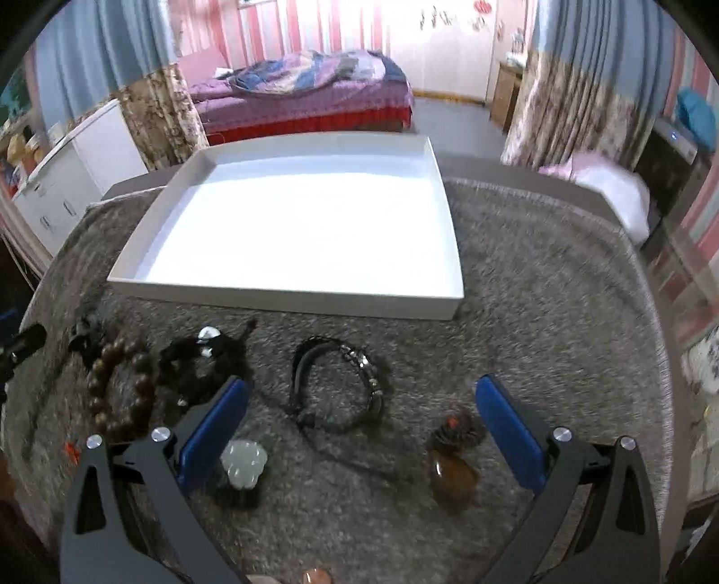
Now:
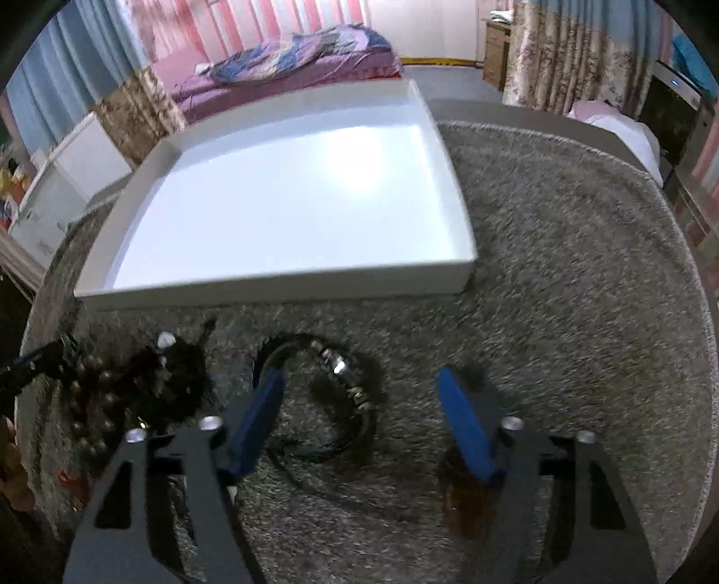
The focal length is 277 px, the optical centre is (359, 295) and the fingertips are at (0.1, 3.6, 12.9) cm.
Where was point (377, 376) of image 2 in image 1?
[386, 373]
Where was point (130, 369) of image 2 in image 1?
[171, 352]
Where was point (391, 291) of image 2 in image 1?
[399, 314]
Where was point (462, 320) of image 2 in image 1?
[449, 339]
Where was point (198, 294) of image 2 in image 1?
[239, 298]
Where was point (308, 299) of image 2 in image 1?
[337, 314]
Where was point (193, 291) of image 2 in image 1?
[234, 295]
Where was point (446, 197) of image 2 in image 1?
[445, 247]
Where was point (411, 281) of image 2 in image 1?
[416, 308]
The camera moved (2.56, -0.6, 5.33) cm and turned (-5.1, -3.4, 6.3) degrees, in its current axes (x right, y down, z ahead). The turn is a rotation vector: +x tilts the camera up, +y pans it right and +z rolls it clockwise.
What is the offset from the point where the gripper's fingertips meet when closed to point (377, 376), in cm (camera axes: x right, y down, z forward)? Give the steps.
Same point in image 1: (386, 373)
Lens distortion: small
Corrected for the turn = (386, 373) rotated by (5.1, 3.4, -6.3) degrees = (409, 343)
Parallax in y = 343 - 376 = -33 px
Pixels from centre = 343 - 295 = 48 px
Depth = (focal length * move down - pixels from centre * move ahead) / parallax = (277 * (-0.6) - 48 * 5.33) / (-33) = (-166.2 - 255.84) / (-33) = -422.04 / (-33) = 12.8 cm
Right of the camera ≈ 0.8 cm
Down from the camera ≈ 3.9 cm
Offset = (right, down, depth) - fingertips = (0.8, 3.9, 12.8) - (0.1, 3.6, 12.9) = (0.7, 0.3, -0.1) cm
Between the fingers? yes
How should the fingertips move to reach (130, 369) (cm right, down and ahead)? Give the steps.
Same point in image 1: (171, 352)
Lens distortion: too large to triangulate
Depth by eye ≈ 13.5 cm
Right of the camera ≈ -15.6 cm
Down from the camera ≈ 5.0 cm
Offset = (right, down, depth) - fingertips = (-15.6, 5.0, 13.5) - (0.1, 3.6, 12.9) = (-15.7, 1.4, 0.6) cm
Between the fingers? no
